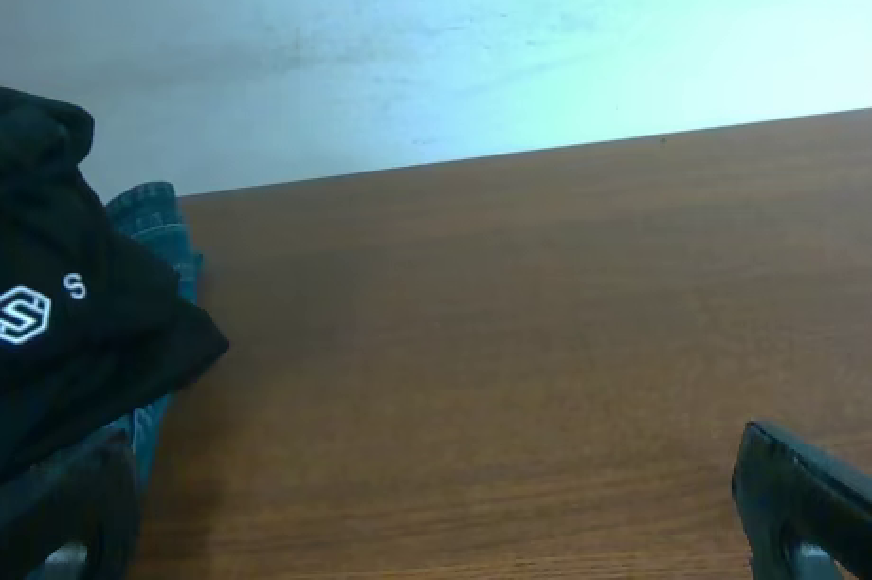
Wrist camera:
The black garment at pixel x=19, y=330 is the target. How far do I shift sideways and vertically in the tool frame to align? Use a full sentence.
The sideways and vertical offset from the gripper's axis to the black garment at pixel x=19, y=330 is 6.7 inches to the left and 2.7 inches down.
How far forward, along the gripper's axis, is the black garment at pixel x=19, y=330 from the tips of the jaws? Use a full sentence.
Counting only the direction the gripper points, the black garment at pixel x=19, y=330 is ahead of the jaw tips by 5.3 inches.
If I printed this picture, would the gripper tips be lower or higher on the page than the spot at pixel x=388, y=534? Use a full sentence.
The gripper tips are higher in the picture.
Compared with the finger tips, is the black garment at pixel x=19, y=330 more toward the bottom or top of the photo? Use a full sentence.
The black garment at pixel x=19, y=330 is closer to the top edge than the finger tips.
